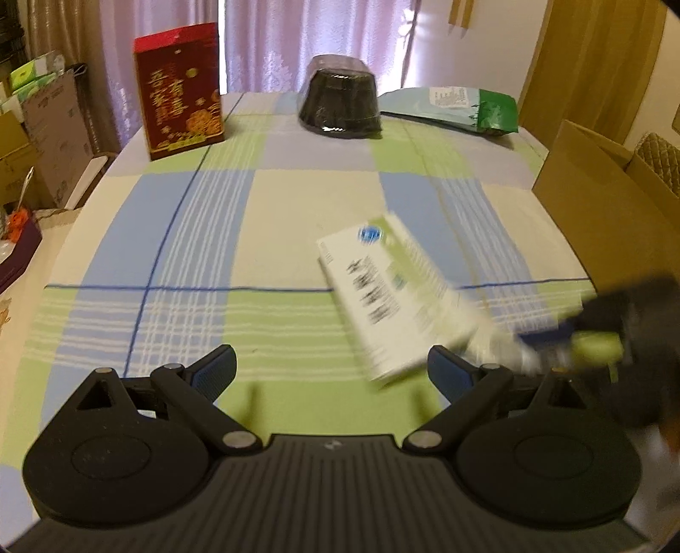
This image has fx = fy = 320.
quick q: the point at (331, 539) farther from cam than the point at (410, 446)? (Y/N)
N
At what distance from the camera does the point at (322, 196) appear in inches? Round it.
13
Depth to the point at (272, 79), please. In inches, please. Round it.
46
